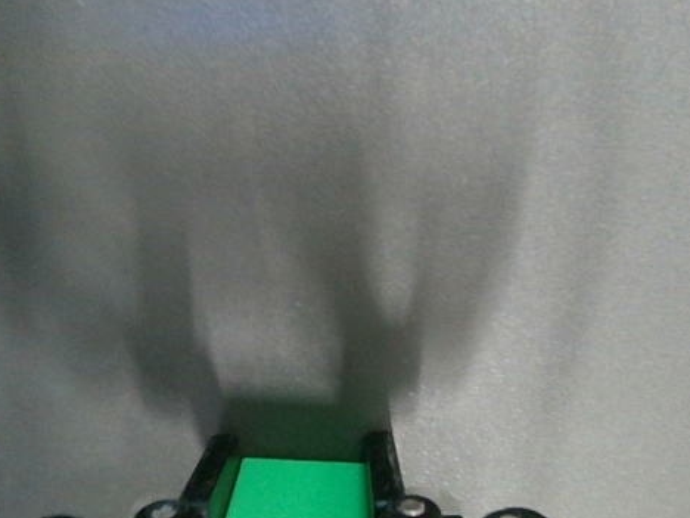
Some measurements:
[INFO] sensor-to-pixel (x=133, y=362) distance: 15 cm.
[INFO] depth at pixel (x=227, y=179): 13 cm.
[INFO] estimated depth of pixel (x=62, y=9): 12 cm.
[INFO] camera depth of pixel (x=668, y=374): 15 cm.
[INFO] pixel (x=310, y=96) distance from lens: 13 cm.
